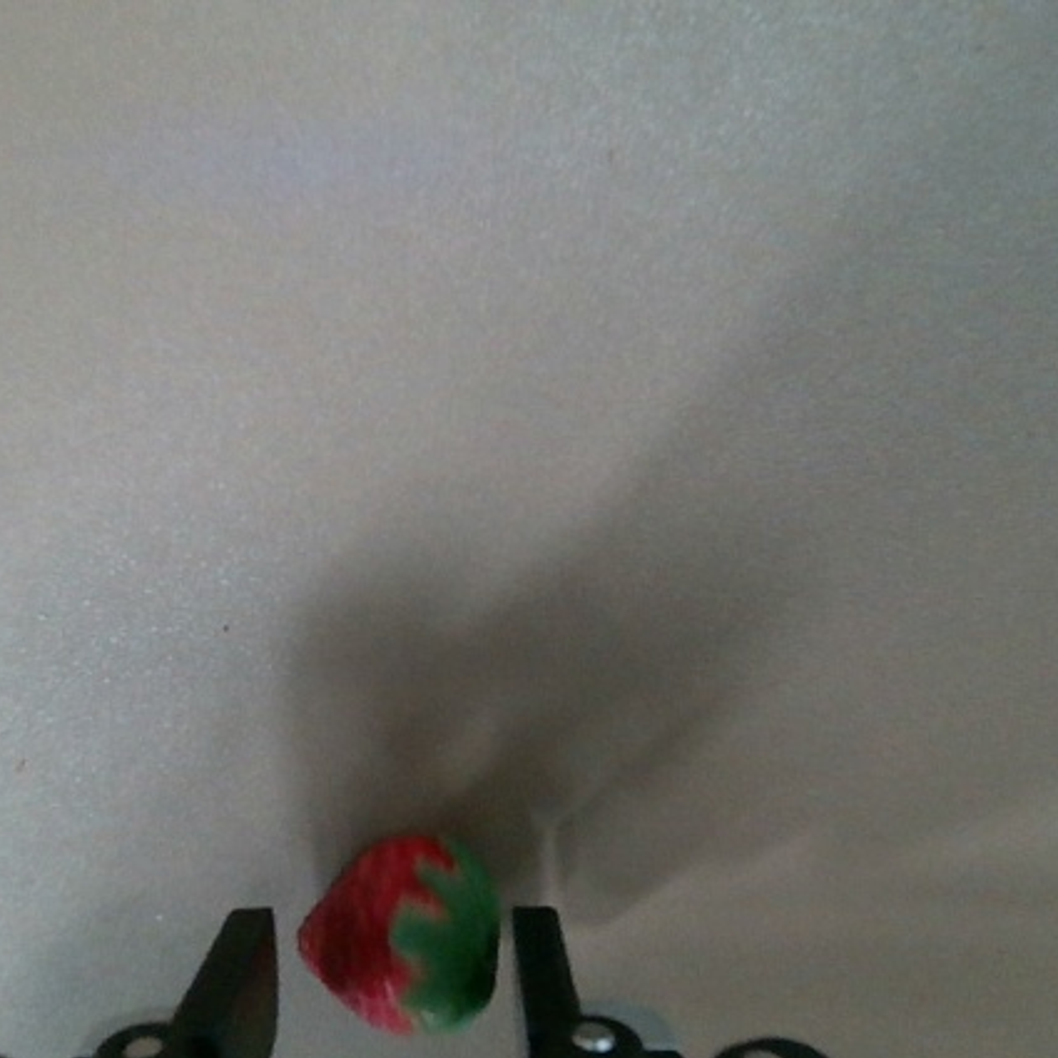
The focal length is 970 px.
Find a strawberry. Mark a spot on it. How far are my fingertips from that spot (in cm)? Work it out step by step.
Where the fingertips would meet: pixel (393, 952), depth ≈ 16.4 cm
Strawberry: pixel (397, 939), depth ≈ 15.0 cm
Forward = object depth − fingertip depth = 15.0 − 16.4 = -1.4 cm
Right of the fingertips ≈ 0.2 cm
Down from the fingertips ≈ -0.7 cm
Total distance = √(forward² + right² + down²) = √((-1.4)² + 0.2² + (-0.7)²) = 1.6 cm
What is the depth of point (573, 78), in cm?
13.4
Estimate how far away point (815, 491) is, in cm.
14.6
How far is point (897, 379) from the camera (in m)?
0.141
